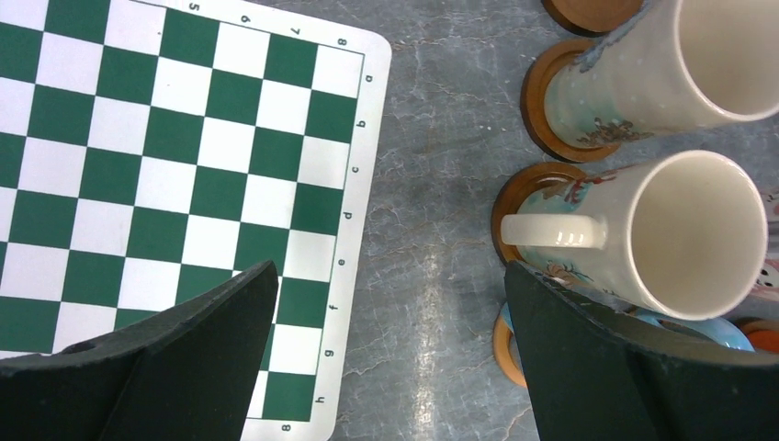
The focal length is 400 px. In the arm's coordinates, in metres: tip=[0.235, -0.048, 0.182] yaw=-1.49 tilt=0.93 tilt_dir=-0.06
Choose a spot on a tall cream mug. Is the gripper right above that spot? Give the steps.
Tall cream mug: pixel (648, 231)
Where the gripper would land: (351, 253)
Error right in the picture ~ 0.201 m
Error up in the picture ~ 0.017 m
Picture right, in the arm's axes = (cos(yaw), sin(yaw)) = (cos(-1.49), sin(-1.49)) = (0.081, -0.997)
Picture up, in the arm's axes = (-sin(yaw), cos(yaw)) = (0.997, 0.081)
Move = error right * picture right + error up * picture up = 0.201 * (0.081, -0.997) + 0.017 * (0.997, 0.081) = (0.033, -0.199) m
New position = tip + move = (0.235, -0.048) + (0.033, -0.199) = (0.268, -0.247) m
Distance to move = sqrt(0.033**2 + (-0.199)**2) = 0.202 m
Lined up (within 0.02 m)? 0.202 >= 0.02, so no
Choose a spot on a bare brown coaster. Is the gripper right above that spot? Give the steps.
Bare brown coaster: pixel (591, 17)
Where the gripper would land: (351, 253)
Error right in the picture ~ 0.211 m
Error up in the picture ~ 0.210 m
Picture right, in the arm's axes = (cos(yaw), sin(yaw)) = (cos(-1.49), sin(-1.49)) = (0.081, -0.997)
Picture up, in the arm's axes = (-sin(yaw), cos(yaw)) = (0.997, 0.081)
Move = error right * picture right + error up * picture up = 0.211 * (0.081, -0.997) + 0.210 * (0.997, 0.081) = (0.226, -0.193) m
New position = tip + move = (0.235, -0.048) + (0.226, -0.193) = (0.461, -0.241) m
Distance to move = sqrt(0.226**2 + (-0.193)**2) = 0.297 m
Lined up (within 0.02 m)? 0.297 >= 0.02, so no
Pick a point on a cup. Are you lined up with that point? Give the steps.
Cup: pixel (677, 75)
Where the gripper would land: (351, 253)
Error right in the picture ~ 0.161 m
Error up in the picture ~ 0.099 m
Picture right, in the arm's axes = (cos(yaw), sin(yaw)) = (cos(-1.49), sin(-1.49)) = (0.081, -0.997)
Picture up, in the arm's axes = (-sin(yaw), cos(yaw)) = (0.997, 0.081)
Move = error right * picture right + error up * picture up = 0.161 * (0.081, -0.997) + 0.099 * (0.997, 0.081) = (0.112, -0.152) m
New position = tip + move = (0.235, -0.048) + (0.112, -0.152) = (0.347, -0.200) m
Distance to move = sqrt(0.112**2 + (-0.152)**2) = 0.189 m
Lined up (within 0.02 m)? 0.189 >= 0.02, so no
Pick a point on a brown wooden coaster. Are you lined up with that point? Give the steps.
Brown wooden coaster: pixel (560, 54)
Where the gripper would land: (351, 253)
Error right in the picture ~ 0.178 m
Error up in the picture ~ 0.172 m
Picture right, in the arm's axes = (cos(yaw), sin(yaw)) = (cos(-1.49), sin(-1.49)) = (0.081, -0.997)
Picture up, in the arm's axes = (-sin(yaw), cos(yaw)) = (0.997, 0.081)
Move = error right * picture right + error up * picture up = 0.178 * (0.081, -0.997) + 0.172 * (0.997, 0.081) = (0.186, -0.164) m
New position = tip + move = (0.235, -0.048) + (0.186, -0.164) = (0.421, -0.212) m
Distance to move = sqrt(0.186**2 + (-0.164)**2) = 0.248 m
Lined up (within 0.02 m)? 0.248 >= 0.02, so no
